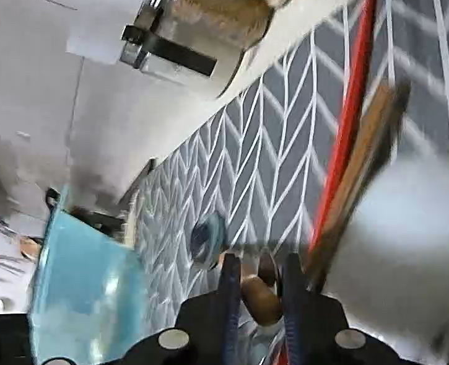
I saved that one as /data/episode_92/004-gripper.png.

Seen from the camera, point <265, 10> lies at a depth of 12 inches.
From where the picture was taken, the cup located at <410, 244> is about 4 inches away.
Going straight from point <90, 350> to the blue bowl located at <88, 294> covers 2 inches.
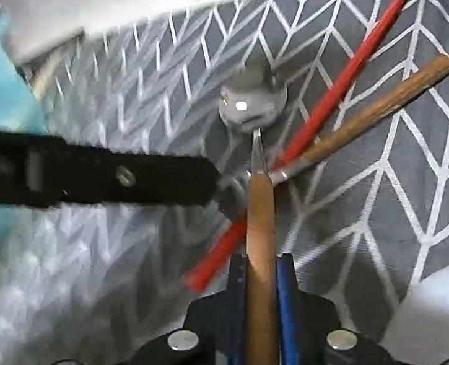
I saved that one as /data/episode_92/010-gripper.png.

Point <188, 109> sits 10 inches from the camera.
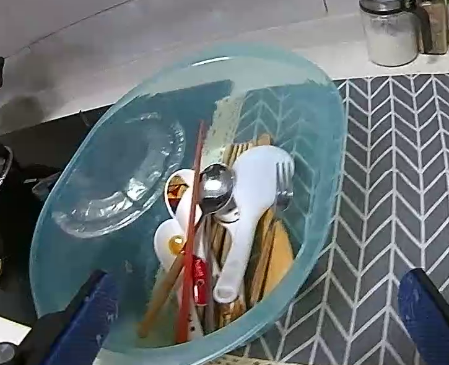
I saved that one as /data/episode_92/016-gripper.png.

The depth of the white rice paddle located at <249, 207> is 14 inches.
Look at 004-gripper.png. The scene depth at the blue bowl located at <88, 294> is 14 inches.
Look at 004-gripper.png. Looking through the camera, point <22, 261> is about 65 inches away.
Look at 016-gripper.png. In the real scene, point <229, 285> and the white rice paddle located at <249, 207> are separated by 3 inches, point to point.
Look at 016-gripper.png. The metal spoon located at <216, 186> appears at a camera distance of 14 inches.
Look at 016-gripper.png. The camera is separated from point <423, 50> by 18 inches.
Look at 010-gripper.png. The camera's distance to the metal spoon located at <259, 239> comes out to 5 inches.
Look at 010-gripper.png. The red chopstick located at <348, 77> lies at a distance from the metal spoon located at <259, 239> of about 4 inches.
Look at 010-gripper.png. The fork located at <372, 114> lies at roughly 6 inches from the camera.
